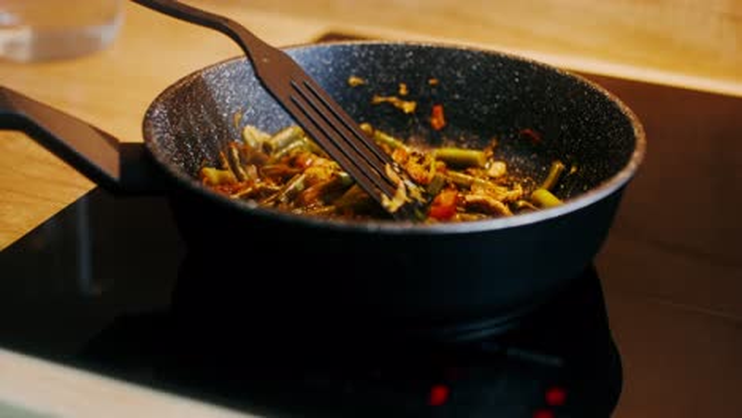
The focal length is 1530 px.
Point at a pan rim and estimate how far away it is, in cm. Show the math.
Pixel: (409, 225)
Endpoints: (148, 149), (642, 159)
Apparent size = √((642 - 148)² + (159 - 149)²) = 494 px
Actual size ≈ 23.7 cm
Distance from the camera = focal length · actual size / apparent size = 1530 · 23.7 / 494 = 73.4 cm
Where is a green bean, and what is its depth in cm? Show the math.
Pixel: (462, 157)
Endpoints: (435, 154), (485, 160)
Apparent size = √((485 - 435)² + (160 - 154)²) = 50 px
Actual size ≈ 3.1 cm
Distance from the camera = focal length · actual size / apparent size = 1530 · 3.1 / 50 = 94.9 cm
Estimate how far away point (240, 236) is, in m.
0.711
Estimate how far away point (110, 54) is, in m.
1.132
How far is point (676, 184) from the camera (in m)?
0.944
